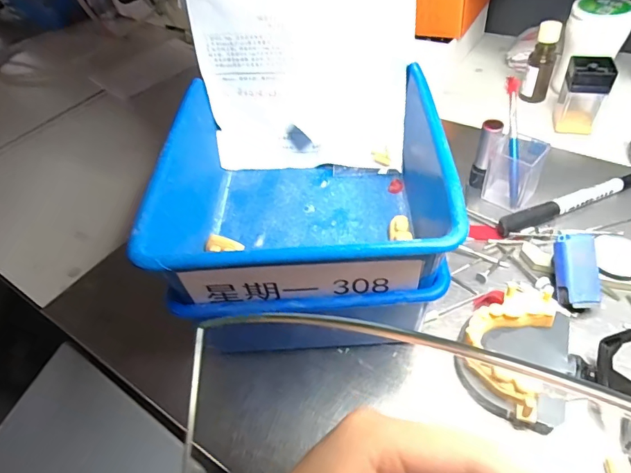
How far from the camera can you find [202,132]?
1.014 feet

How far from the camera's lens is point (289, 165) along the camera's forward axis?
13.51 inches

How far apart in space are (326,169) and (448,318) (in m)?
0.138

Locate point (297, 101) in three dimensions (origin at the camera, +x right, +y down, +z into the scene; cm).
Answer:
(-1.4, -10.2, 33.0)

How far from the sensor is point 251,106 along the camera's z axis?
333 millimetres

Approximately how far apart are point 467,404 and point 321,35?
0.844 feet

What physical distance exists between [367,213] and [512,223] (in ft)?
0.385

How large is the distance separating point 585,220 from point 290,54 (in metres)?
0.258

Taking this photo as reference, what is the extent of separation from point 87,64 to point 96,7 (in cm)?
15.9

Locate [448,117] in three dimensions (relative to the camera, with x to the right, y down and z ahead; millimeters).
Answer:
(143, -128, 468)

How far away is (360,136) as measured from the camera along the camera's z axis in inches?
12.87

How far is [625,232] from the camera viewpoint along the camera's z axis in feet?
1.075

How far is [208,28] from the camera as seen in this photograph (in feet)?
1.007

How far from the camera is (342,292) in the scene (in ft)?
0.753

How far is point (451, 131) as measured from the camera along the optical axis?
1.532ft

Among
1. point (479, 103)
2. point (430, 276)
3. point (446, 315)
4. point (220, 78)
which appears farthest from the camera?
point (479, 103)

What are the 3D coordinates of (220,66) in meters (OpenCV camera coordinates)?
(-0.069, -0.124, 0.320)

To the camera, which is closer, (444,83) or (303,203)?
(303,203)

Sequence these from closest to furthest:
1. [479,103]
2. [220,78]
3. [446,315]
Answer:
[446,315] → [220,78] → [479,103]

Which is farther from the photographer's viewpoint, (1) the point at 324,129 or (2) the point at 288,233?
(1) the point at 324,129

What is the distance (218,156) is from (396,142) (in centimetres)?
13.3

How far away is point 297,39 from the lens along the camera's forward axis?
0.308 metres
